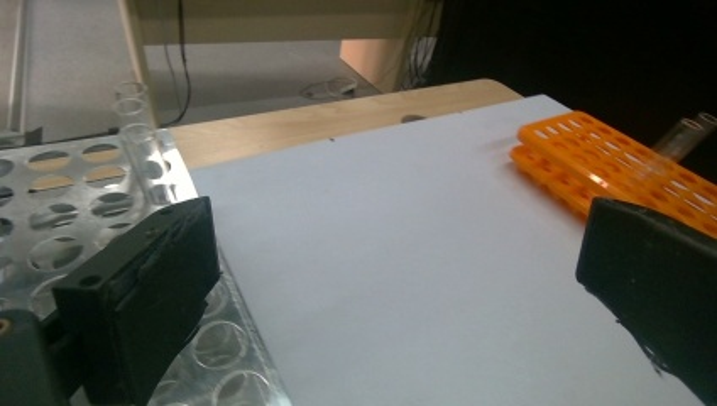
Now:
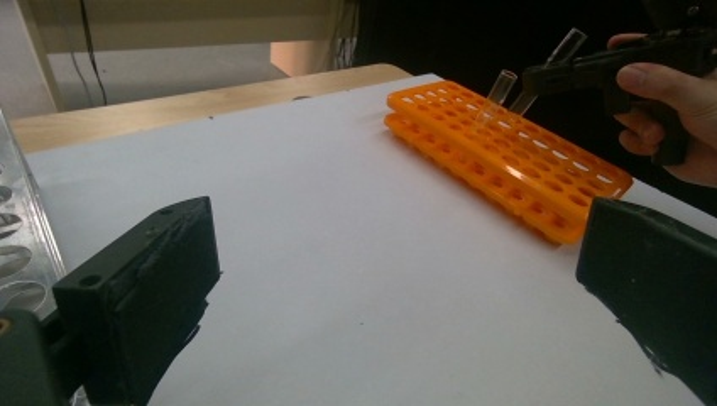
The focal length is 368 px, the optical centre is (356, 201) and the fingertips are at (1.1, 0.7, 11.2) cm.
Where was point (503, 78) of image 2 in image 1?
[683, 128]
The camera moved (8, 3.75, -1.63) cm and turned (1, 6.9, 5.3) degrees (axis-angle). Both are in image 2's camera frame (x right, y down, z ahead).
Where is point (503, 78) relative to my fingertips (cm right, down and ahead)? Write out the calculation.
Same point in image 1: (683, 128)
Lens distortion: small
With the camera's turn undone = (683, 128) rotated by (-1, -6.9, -5.3) degrees = (603, 116)
Parallax in x = 603 - 503 = 100 px
Pixels from centre = 603 - 356 = 247 px
Depth = (focal length * move right - pixels from centre * move ahead) / parallax = (368 * 8 - 247 * (-1.63)) / 100 = (2944 - (-402.61)) / 100 = 3346.61 / 100 = 33.5 cm
Right of the camera = (x - centre x) * depth / focal length = (503 - 356) * 33.5 / 368 = 13.4 cm
Down from the camera = (y - centre y) * depth / focal length = (78 - 201) * 33.5 / 368 = -11.2 cm
From the fingertips = (right, down, depth) - fingertips = (13.4, -11.2, 33.5) - (1.1, 0.7, 11.2) = (12.3, -11.9, 22.3) cm
Between the fingers? no
